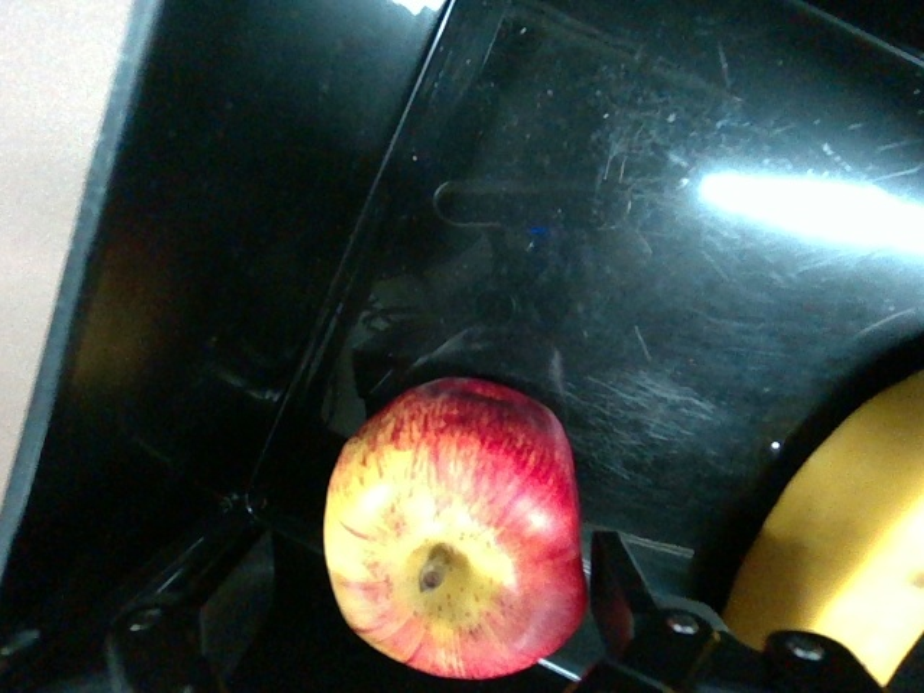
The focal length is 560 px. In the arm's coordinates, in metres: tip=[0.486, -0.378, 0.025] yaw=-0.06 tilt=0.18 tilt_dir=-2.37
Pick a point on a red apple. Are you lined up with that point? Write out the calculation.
Red apple: at (455, 549)
Where the gripper would land: (431, 564)
Offset right in the image ≈ 0.012 m
Offset up in the image ≈ 0.026 m
Image right, in the arm's axes = (cos(yaw), sin(yaw)) = (cos(-0.06), sin(-0.06)) = (0.998, -0.060)
Image up, in the arm's axes = (-sin(yaw), cos(yaw)) = (0.060, 0.998)
Move = offset right × image right + offset up × image up = 0.012 × (0.998, -0.060) + 0.026 × (0.060, 0.998) = (0.014, 0.025) m
New position = tip + move = (0.486, -0.378) + (0.014, 0.025) = (0.500, -0.353) m
Length of the move = √(0.014² + 0.025²) = 0.029 m
Lined up (within 0.02 m)? 0.029 ≥ 0.02, so no
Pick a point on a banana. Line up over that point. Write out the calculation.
Banana: at (845, 565)
Where the gripper would land: (431, 564)
Offset right in the image ≈ 0.110 m
Offset up in the image ≈ 0.010 m
Image right, in the arm's axes = (cos(yaw), sin(yaw)) = (cos(-0.06), sin(-0.06)) = (0.998, -0.060)
Image up, in the arm's axes = (-sin(yaw), cos(yaw)) = (0.060, 0.998)
Move = offset right × image right + offset up × image up = 0.110 × (0.998, -0.060) + 0.010 × (0.060, 0.998) = (0.110, 0.003) m
New position = tip + move = (0.486, -0.378) + (0.110, 0.003) = (0.596, -0.375) m
Length of the move = √(0.110² + 0.003²) = 0.110 m
Lined up before the move (within 0.02 m)? 0.110 ≥ 0.02, so no
